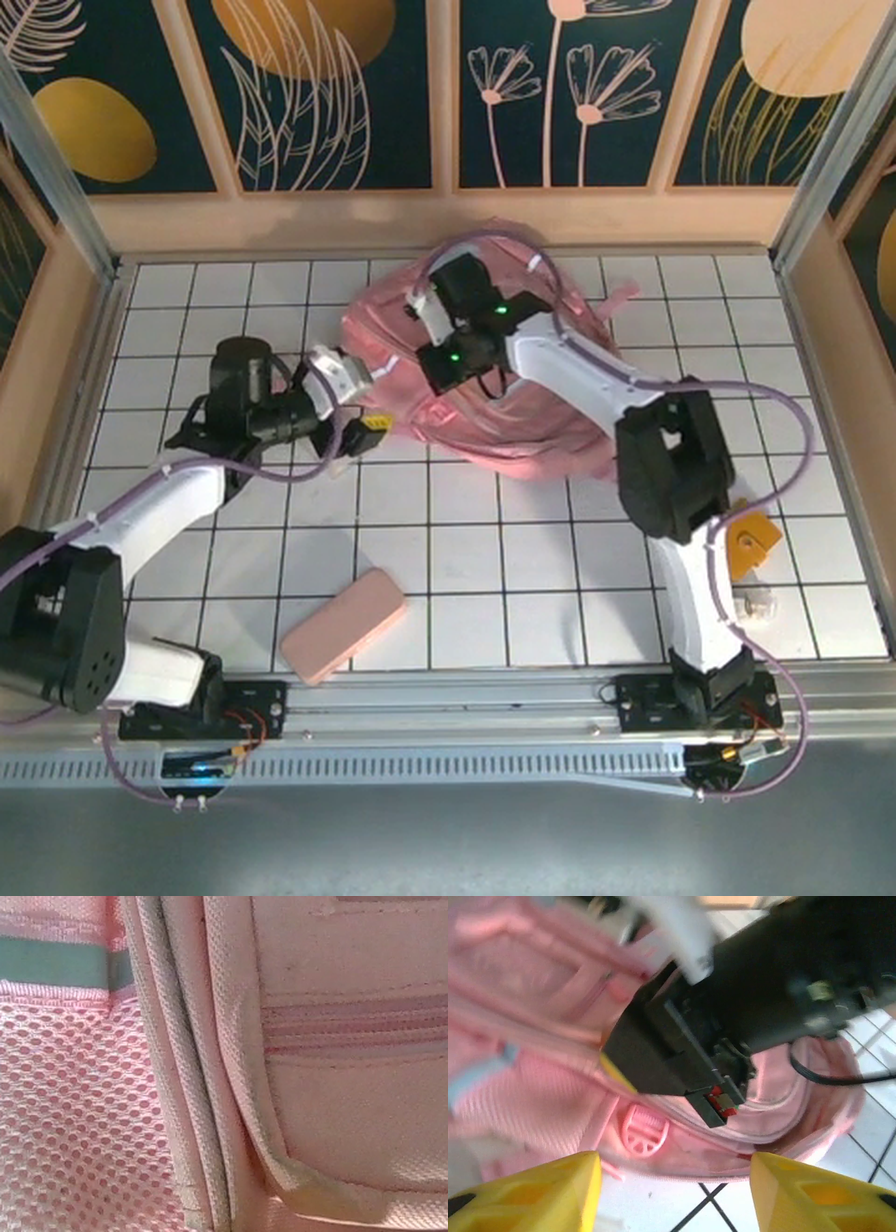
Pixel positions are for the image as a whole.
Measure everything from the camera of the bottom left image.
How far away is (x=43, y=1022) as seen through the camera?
0.111 metres

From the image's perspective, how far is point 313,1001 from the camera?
102 mm

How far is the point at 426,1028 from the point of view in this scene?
101mm

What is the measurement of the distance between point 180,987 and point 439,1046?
54mm

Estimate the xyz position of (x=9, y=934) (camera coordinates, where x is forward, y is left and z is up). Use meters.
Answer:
(0.111, 0.048, 0.029)

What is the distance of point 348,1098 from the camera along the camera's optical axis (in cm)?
10.1

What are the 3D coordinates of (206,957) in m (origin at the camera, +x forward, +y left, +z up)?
(0.100, 0.004, 0.021)

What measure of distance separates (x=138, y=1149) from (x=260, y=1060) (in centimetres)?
3.3

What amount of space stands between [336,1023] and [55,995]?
0.062m

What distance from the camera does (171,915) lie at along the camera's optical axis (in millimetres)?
99

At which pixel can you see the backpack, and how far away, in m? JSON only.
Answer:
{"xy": [420, 1105], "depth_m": 0.099}

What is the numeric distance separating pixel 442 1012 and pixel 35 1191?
0.095 m

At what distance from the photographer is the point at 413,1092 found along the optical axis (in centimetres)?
10.0

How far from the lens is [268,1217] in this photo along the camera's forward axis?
0.100 meters

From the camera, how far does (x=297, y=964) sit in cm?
10.3
